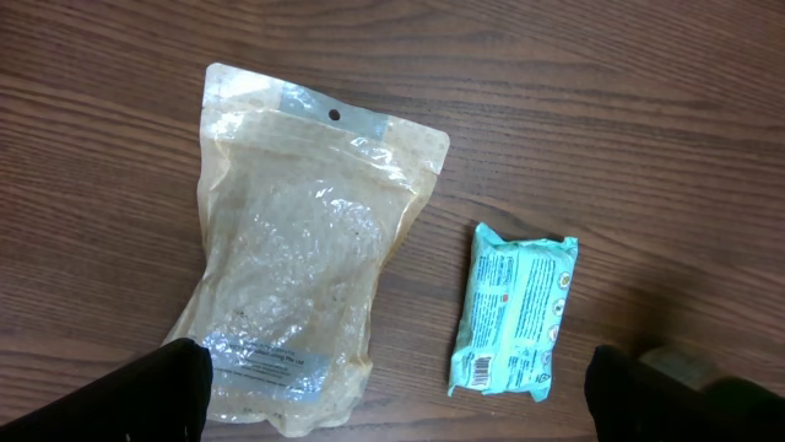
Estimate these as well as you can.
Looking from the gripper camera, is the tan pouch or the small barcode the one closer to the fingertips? the tan pouch
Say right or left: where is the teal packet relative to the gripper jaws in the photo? right
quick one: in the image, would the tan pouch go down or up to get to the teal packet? down
